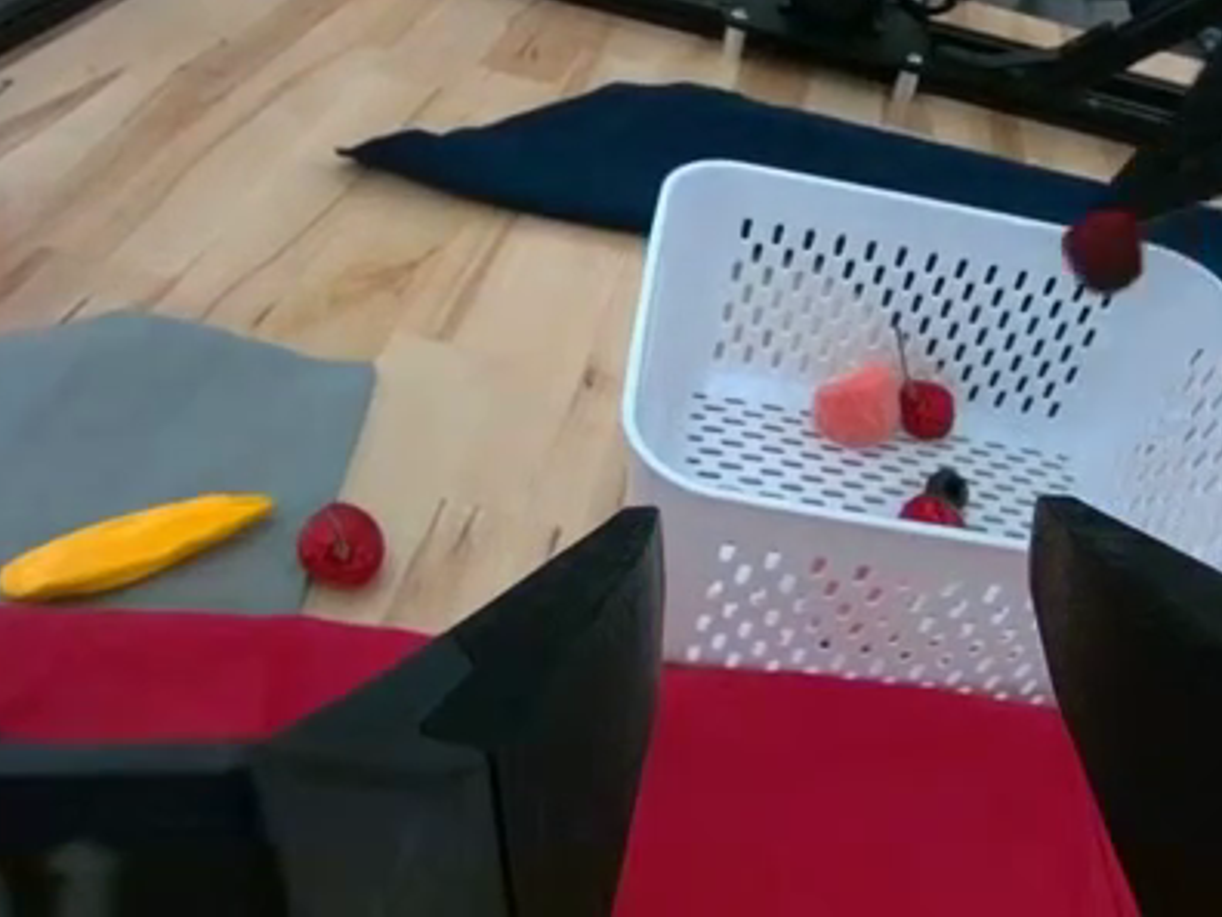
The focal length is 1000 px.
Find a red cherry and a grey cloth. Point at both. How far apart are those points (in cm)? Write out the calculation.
Red cherry: pixel (340, 544), depth: about 27.8 cm
Grey cloth: pixel (72, 424), depth: about 29.2 cm
Difference in the image plane: about 9.2 cm
Depth difference = 29.2 - 27.8 = 1.4 cm
Distance = sqrt(difference in the image plane^2 + depth difference^2) = sqrt(9.2^2 + 1.4^2) = 9.3 cm
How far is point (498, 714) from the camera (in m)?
0.062
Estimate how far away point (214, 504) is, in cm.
27.6
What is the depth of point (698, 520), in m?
0.235
